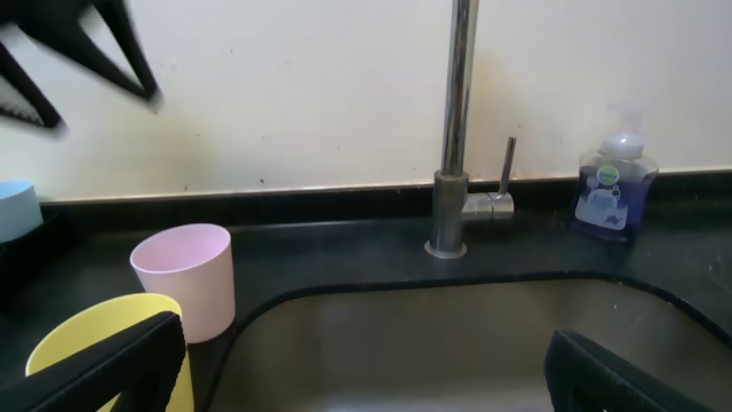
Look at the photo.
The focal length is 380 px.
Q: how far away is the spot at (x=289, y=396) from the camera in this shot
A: 0.384 m from the camera.
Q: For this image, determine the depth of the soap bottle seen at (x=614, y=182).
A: Looks like 0.427 m.
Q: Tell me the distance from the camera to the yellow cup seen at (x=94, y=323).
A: It's 0.239 m away.
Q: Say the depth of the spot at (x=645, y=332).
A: The depth is 0.372 m.
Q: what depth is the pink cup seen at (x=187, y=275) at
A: Close to 0.280 m.
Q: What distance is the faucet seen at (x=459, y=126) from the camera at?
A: Depth: 0.372 m.
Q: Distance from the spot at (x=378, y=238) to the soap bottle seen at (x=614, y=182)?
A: The distance is about 0.281 m.
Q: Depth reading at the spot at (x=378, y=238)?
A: Somewhere near 0.464 m.
